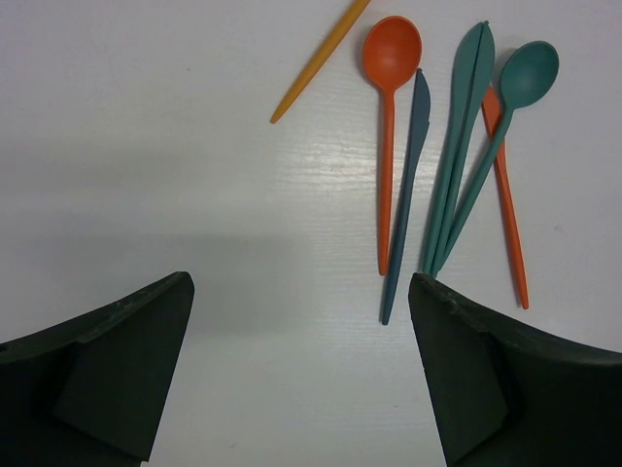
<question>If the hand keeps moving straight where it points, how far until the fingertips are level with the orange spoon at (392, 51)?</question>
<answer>17.4 cm</answer>
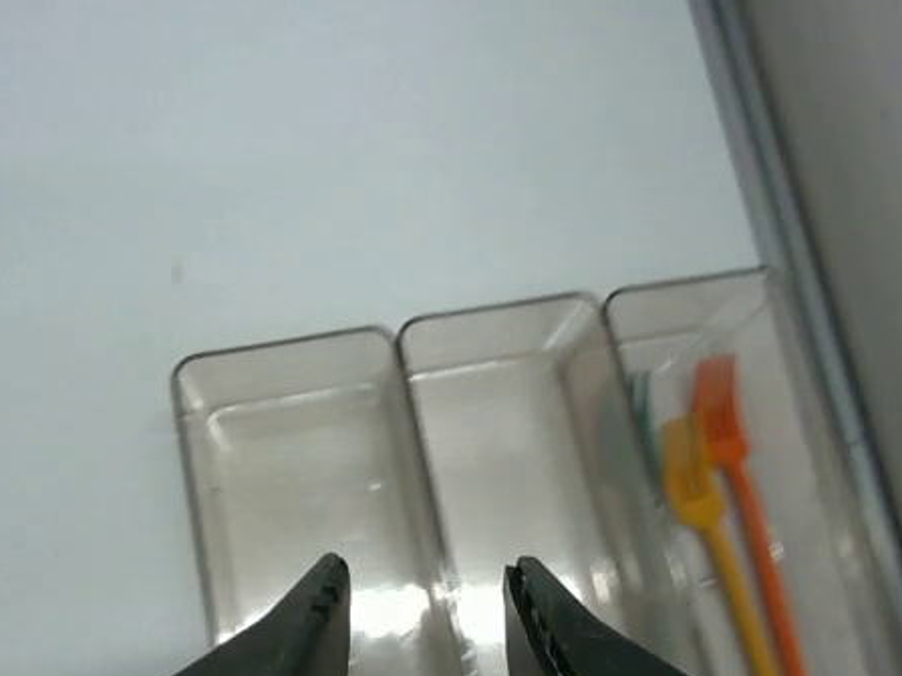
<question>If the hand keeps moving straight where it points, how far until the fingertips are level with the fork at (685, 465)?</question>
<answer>13.8 cm</answer>
